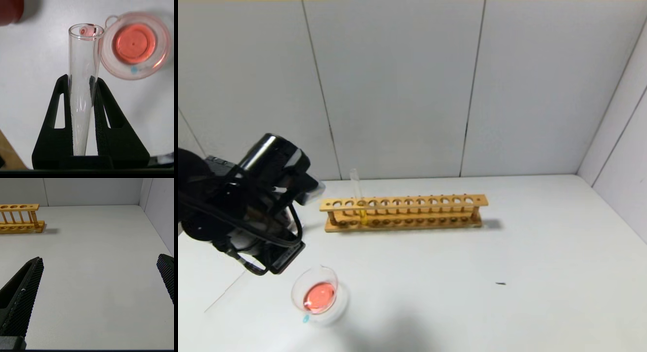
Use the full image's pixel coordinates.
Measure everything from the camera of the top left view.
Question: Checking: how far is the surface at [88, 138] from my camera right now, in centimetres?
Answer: 34.5cm.

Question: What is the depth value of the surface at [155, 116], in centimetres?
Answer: 28.5cm.

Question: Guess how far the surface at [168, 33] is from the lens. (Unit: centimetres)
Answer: 23.3cm.

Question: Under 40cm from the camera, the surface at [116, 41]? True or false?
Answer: True.

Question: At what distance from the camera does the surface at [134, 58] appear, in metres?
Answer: 0.258m.

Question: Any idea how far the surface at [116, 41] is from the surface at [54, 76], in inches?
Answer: 5.3in.

